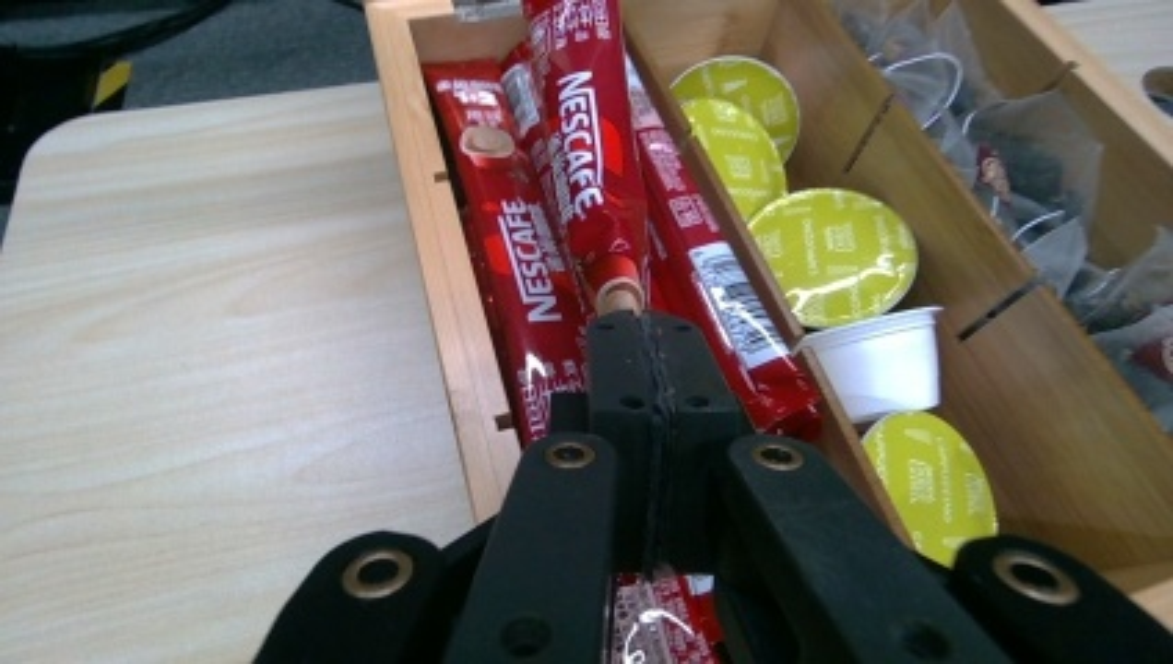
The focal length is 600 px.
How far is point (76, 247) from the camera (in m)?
0.225
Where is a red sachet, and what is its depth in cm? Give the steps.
Pixel: (576, 29)
Opposite edges: (552, 159), (634, 147)
Size in the image = sqrt((634 - 552)**2 + (159 - 147)**2) = 83 px
Actual size ~ 1.9 cm
Distance from the camera = focal length * actual size / size in the image = 600 * 1.9 / 83 = 13.7 cm
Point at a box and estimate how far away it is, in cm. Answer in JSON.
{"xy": [1058, 424], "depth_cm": 15.3}
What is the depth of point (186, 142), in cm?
25.3
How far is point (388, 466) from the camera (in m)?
0.192
